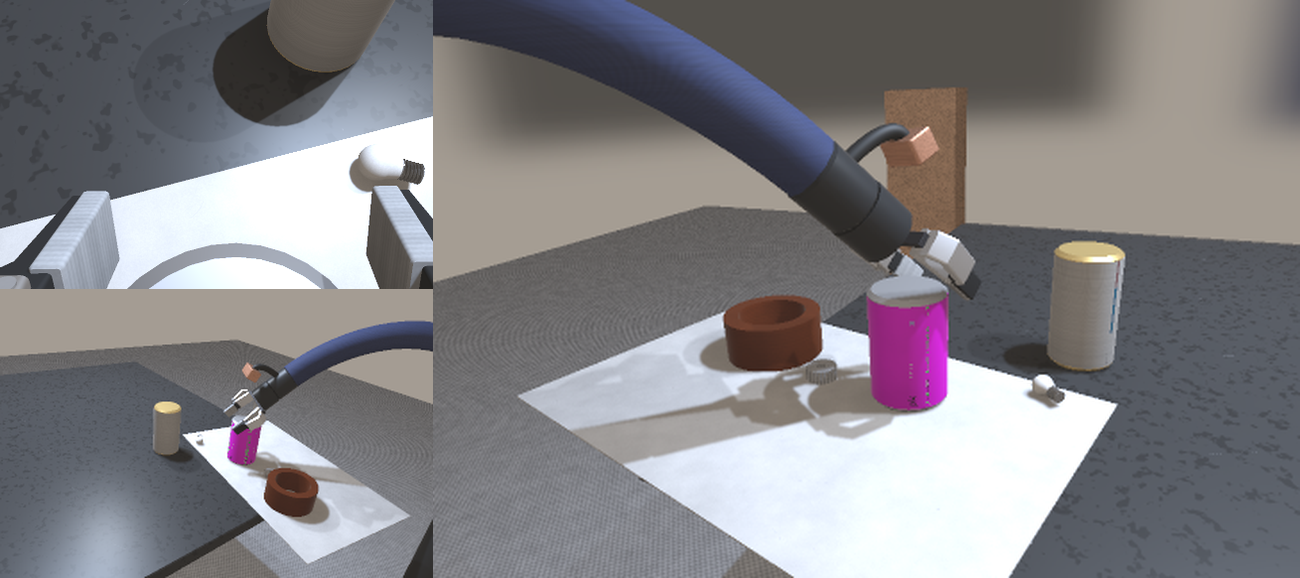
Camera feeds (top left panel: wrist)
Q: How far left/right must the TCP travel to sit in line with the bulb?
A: Around 7.4 cm to the right.
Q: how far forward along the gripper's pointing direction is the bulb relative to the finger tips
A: 10.0 cm along the approach axis.
